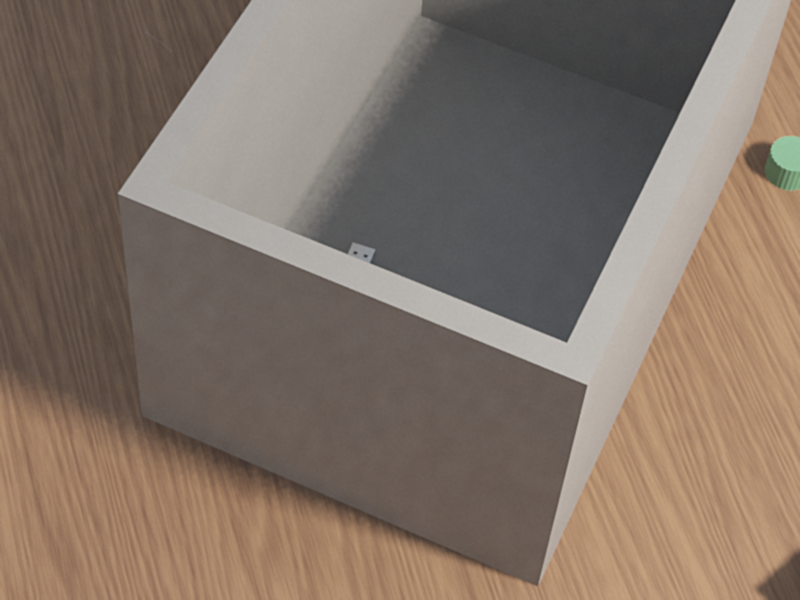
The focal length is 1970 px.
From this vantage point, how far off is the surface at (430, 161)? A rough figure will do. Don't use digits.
One thousand seven millimetres
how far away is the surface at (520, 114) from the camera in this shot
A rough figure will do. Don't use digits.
One thousand twenty-eight millimetres
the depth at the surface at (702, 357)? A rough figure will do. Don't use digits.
Nine hundred fifty-two millimetres
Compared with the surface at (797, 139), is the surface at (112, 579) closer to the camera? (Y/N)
Y
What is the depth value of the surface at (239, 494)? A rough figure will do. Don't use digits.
Eight hundred ninety-six millimetres
